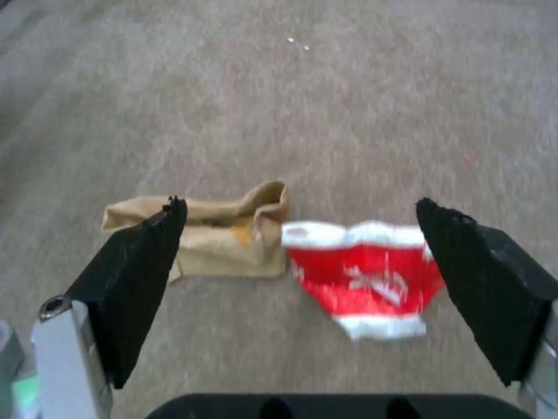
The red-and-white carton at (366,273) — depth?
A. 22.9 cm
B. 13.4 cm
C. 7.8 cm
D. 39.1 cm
A
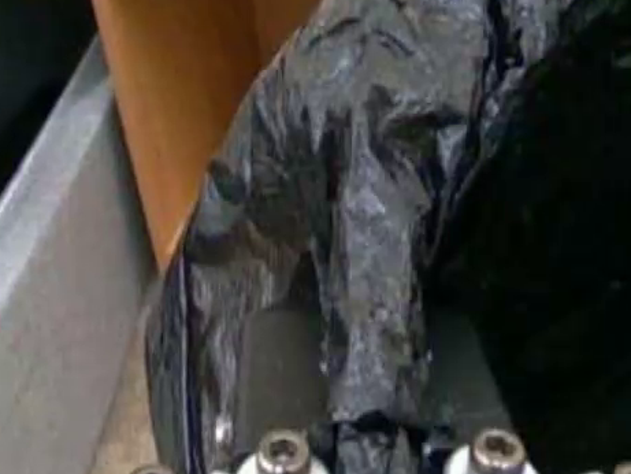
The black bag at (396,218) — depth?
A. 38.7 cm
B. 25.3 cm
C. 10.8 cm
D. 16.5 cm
C
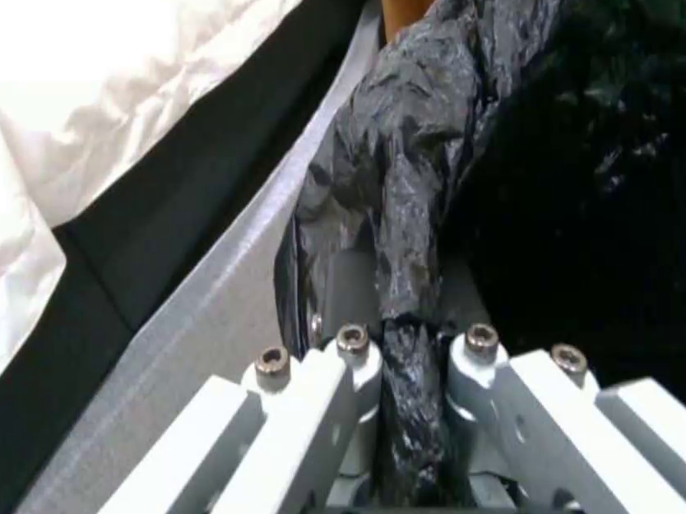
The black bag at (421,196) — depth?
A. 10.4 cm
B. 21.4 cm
A
